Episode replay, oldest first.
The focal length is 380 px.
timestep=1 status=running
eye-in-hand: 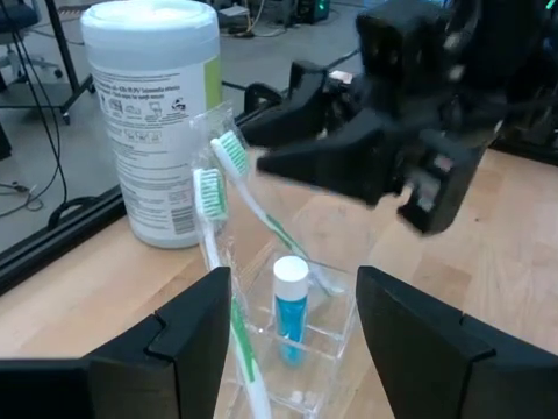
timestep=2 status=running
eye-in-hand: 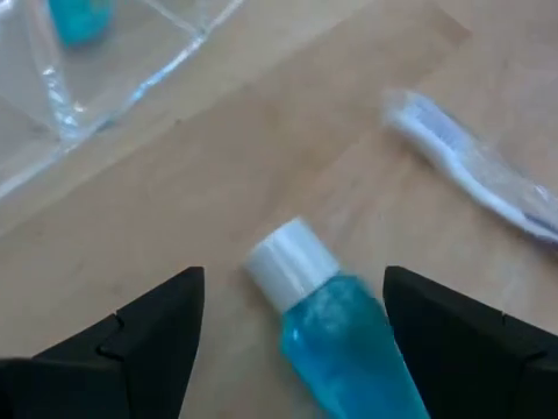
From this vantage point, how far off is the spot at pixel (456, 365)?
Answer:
About 7.6 cm.
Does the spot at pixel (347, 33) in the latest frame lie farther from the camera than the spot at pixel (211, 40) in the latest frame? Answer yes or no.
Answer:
Yes.
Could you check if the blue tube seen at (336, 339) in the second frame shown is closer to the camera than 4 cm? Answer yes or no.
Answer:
No.
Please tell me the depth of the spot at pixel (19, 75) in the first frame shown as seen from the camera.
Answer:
About 265.6 cm.
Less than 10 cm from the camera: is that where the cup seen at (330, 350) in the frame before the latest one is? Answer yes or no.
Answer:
No.
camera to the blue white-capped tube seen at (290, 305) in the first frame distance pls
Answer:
About 24.5 cm.
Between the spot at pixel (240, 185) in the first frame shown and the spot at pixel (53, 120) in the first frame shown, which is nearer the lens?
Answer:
The spot at pixel (240, 185) in the first frame shown.
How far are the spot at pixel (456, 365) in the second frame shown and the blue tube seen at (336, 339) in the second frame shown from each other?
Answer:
About 3.3 cm.
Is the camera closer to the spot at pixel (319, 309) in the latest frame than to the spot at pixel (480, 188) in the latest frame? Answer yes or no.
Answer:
Yes.
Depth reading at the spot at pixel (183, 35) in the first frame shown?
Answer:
About 26.7 cm.
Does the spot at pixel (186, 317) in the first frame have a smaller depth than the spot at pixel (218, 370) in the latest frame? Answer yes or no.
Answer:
Yes.
